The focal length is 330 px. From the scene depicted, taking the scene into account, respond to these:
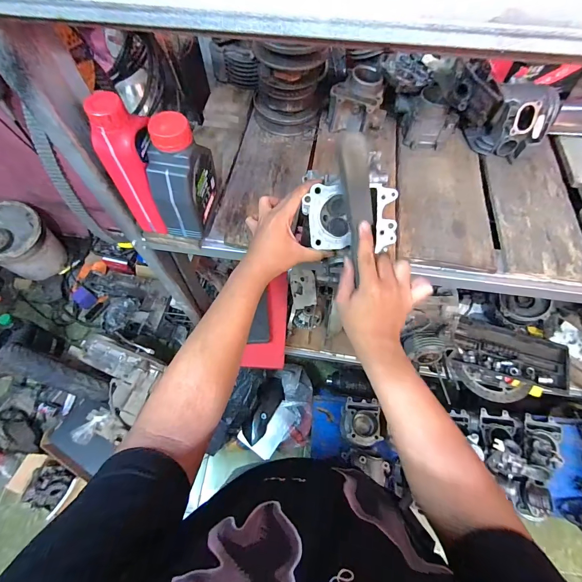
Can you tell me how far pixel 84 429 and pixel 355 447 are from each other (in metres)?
0.880

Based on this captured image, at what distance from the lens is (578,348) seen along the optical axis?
101.4 cm

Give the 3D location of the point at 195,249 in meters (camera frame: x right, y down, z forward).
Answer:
(-0.171, -0.074, 0.598)

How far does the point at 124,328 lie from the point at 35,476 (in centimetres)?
62.7

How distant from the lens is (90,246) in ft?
5.779

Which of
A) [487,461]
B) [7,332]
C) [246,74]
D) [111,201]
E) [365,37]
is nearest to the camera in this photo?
[365,37]

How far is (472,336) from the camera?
1.110 m

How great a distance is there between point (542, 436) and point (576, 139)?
2.457 ft

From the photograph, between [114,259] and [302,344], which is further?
[114,259]

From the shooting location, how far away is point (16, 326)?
53.89 inches

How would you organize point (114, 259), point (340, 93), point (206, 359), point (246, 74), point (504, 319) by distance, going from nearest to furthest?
point (206, 359) → point (340, 93) → point (246, 74) → point (504, 319) → point (114, 259)

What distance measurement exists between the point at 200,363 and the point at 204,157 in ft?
1.036

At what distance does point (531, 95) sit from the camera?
0.636m

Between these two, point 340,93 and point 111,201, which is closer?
point 111,201

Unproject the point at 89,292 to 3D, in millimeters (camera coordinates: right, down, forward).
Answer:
(-994, 9, 1646)

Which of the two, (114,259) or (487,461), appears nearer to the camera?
(487,461)

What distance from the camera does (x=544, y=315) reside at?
978mm

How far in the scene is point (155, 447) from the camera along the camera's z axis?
0.360m

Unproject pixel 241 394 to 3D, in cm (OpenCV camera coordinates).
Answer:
(-18.2, 38.2, 122.9)

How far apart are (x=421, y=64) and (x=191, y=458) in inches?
32.54

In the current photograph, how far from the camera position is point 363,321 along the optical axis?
0.432 meters

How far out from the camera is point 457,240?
0.584 meters

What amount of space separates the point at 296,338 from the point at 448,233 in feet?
2.075
